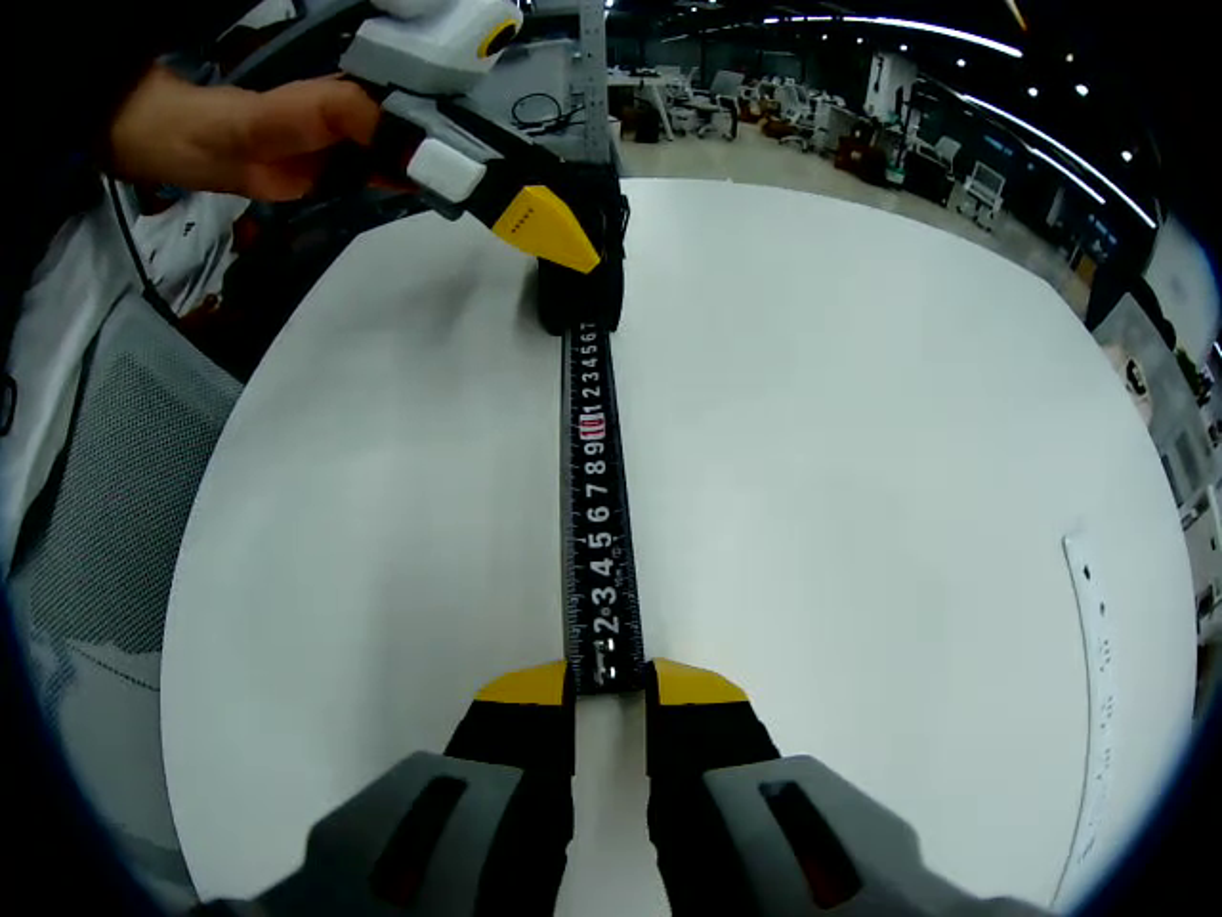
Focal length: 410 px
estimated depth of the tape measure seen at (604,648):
11.2 cm.
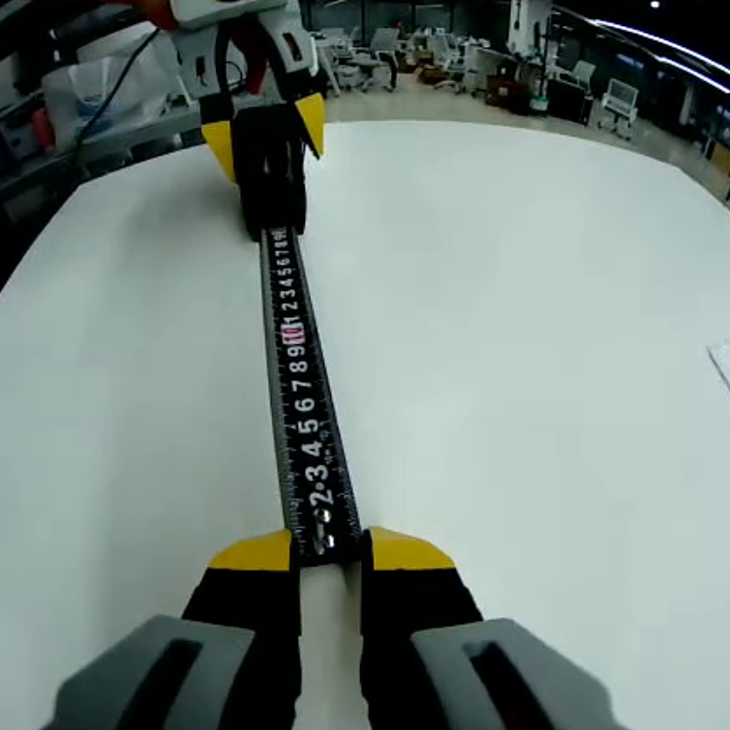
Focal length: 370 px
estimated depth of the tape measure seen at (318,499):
12.3 cm.
